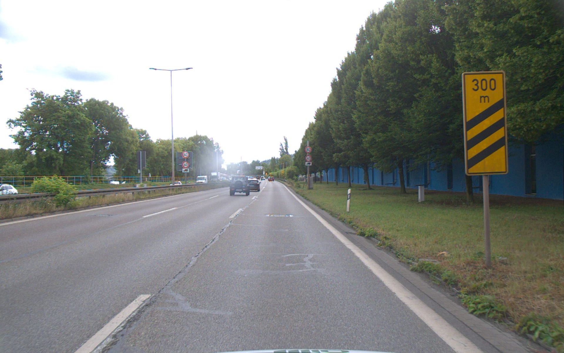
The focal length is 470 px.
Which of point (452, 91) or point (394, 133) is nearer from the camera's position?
point (452, 91)

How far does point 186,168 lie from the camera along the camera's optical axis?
5316cm

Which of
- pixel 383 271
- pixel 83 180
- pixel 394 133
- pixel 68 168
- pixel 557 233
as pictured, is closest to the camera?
pixel 383 271

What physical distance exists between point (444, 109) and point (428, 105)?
11.0 ft

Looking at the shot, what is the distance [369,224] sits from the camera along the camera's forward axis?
15.6m

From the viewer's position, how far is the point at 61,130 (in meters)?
64.5

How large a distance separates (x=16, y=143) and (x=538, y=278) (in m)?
72.0

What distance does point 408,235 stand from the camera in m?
12.1

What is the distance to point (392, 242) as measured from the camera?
35.8 ft

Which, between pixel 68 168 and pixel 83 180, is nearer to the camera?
pixel 68 168

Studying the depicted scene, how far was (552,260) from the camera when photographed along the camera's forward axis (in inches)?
322

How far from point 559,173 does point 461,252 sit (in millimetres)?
19856

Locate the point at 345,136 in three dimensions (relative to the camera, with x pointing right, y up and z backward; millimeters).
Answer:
(4618, 2730, -37108)

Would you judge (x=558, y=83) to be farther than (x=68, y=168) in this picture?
No

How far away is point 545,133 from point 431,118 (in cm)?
955

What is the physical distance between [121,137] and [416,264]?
73.1 m

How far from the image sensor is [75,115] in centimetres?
6477

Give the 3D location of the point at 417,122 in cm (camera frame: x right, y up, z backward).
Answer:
(602, 222, -2181)

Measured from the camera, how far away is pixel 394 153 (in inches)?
924

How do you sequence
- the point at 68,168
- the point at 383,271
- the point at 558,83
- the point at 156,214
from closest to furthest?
1. the point at 383,271
2. the point at 558,83
3. the point at 156,214
4. the point at 68,168

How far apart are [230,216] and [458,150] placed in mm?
12985

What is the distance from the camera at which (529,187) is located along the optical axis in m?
28.9

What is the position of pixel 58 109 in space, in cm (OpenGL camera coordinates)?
(-3083, 825, -6393)
